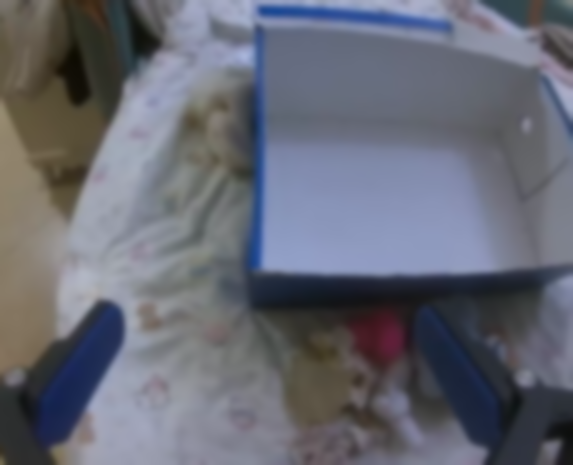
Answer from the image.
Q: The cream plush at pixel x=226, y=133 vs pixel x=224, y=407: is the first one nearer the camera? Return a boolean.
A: False
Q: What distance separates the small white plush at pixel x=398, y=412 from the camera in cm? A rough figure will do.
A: About 22 centimetres.
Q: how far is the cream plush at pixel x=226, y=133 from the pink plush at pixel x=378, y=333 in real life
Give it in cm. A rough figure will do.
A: About 24 centimetres.
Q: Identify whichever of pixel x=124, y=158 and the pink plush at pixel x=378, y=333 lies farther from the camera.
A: Pixel x=124, y=158.
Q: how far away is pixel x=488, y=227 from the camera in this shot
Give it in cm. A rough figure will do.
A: About 34 centimetres.
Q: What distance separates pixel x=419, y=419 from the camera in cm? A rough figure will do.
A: About 23 centimetres.
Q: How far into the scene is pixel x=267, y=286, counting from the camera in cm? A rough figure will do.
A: About 21 centimetres.
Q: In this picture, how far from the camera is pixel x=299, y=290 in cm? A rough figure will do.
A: About 22 centimetres.
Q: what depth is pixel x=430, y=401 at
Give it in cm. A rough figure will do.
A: About 24 centimetres.
